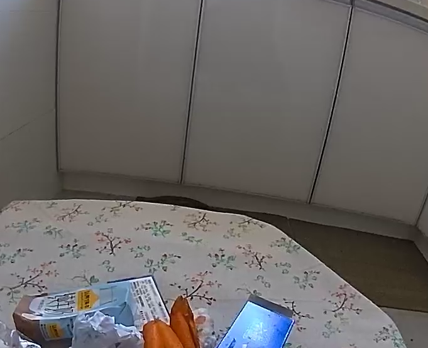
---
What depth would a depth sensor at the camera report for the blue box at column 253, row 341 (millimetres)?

332

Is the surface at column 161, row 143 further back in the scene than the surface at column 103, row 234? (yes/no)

yes

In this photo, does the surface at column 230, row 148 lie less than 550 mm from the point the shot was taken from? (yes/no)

no

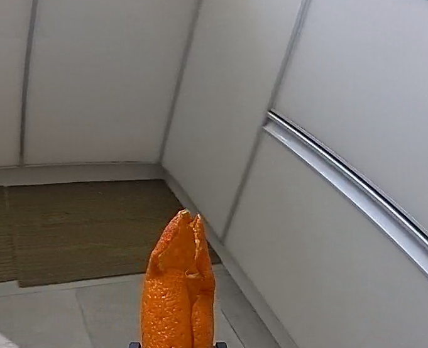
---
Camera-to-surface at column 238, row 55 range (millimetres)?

803

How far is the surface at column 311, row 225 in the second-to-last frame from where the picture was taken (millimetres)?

1220

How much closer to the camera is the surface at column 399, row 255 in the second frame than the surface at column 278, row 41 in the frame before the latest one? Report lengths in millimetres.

530

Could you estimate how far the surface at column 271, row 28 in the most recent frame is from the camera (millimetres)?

712

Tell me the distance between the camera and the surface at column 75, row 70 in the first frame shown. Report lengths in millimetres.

1044

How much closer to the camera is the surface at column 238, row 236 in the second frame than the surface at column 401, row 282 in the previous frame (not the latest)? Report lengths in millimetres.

191

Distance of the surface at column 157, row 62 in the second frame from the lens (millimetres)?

968

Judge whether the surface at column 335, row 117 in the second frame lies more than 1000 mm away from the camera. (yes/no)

no

